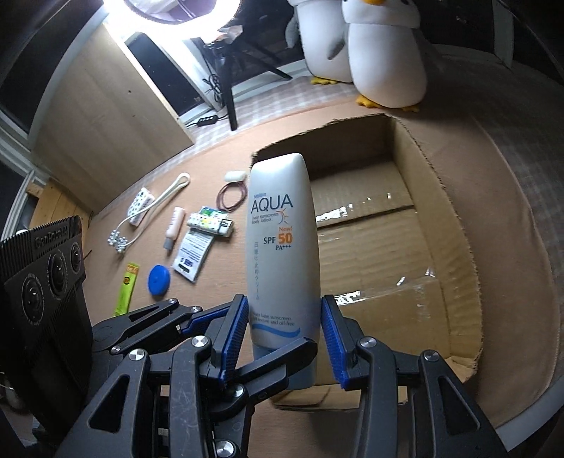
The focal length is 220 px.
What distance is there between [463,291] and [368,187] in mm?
153

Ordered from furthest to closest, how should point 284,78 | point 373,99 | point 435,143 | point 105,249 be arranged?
1. point 105,249
2. point 284,78
3. point 373,99
4. point 435,143

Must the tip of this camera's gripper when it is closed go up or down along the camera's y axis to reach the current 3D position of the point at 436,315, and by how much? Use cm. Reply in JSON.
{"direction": "down", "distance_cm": 3.0}

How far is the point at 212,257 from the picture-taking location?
0.945ft

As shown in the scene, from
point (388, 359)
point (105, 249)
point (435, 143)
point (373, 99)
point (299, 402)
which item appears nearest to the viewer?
point (388, 359)

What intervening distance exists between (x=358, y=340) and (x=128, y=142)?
60.1cm

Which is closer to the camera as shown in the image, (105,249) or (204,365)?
(204,365)

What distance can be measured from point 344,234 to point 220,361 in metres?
0.190

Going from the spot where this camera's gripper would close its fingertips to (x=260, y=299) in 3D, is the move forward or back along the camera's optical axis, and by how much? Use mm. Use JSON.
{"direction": "back", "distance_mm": 25}

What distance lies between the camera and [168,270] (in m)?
0.317

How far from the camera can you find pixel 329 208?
0.789 feet

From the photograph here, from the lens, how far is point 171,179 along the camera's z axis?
41.4cm

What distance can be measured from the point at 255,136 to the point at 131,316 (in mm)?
344

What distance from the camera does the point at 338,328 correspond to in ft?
0.279

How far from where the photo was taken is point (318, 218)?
0.794 ft

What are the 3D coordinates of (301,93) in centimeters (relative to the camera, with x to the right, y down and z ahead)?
(3.7, -30.6, 36.2)

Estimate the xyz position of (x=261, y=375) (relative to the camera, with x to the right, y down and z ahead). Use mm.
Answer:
(-8, 48, 69)

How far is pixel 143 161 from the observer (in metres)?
0.455

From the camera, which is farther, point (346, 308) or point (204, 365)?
point (346, 308)

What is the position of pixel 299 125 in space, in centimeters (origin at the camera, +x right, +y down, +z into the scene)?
(2.8, -19.6, 31.9)

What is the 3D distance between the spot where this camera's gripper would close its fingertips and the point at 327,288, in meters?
0.095

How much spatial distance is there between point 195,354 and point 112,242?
0.450 metres

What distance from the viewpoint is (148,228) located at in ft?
1.267

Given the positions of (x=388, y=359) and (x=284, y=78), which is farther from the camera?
(x=284, y=78)

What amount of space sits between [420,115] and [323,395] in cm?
38.3

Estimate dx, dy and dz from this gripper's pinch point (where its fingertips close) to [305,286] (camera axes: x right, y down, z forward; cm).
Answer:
(1.0, -1.6, -2.7)

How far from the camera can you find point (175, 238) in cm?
33.1
